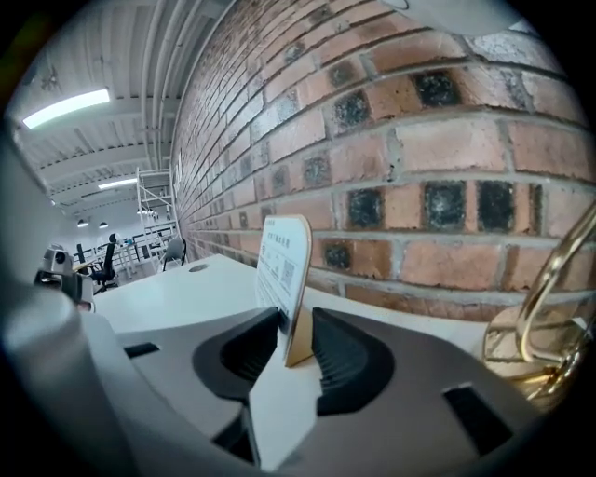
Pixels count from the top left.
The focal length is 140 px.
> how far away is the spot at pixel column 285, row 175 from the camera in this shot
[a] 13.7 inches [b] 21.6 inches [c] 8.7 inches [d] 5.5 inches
c
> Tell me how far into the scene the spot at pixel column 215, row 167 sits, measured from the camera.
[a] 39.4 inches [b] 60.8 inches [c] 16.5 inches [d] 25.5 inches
c
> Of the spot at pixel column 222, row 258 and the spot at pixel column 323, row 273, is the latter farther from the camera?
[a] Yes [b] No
b
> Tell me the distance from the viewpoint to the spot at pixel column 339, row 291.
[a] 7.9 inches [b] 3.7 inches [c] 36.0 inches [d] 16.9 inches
a
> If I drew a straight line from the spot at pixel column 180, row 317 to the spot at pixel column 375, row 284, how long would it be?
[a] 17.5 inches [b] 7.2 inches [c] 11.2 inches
c
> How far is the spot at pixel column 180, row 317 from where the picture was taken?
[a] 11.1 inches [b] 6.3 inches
b
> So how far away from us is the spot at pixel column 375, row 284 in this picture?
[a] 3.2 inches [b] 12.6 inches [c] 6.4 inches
c
